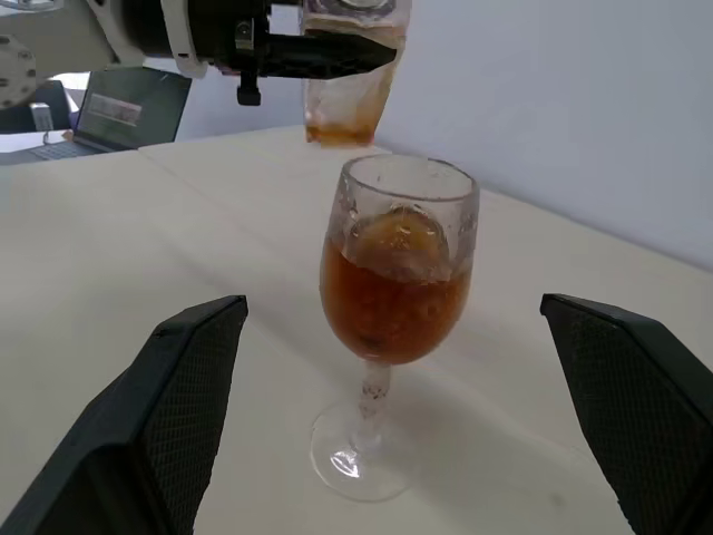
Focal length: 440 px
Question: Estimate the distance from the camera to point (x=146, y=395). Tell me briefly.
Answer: The camera is separated from point (x=146, y=395) by 6.2 cm.

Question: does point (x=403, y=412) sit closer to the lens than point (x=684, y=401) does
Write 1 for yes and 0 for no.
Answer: 0

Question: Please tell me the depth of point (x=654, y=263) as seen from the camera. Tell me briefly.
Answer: The distance from the camera to point (x=654, y=263) is 53.8 cm.

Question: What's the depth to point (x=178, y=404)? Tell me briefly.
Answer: Point (x=178, y=404) has a depth from the camera of 6.6 cm.

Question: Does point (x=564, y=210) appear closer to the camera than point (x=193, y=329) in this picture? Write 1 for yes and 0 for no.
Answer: 0

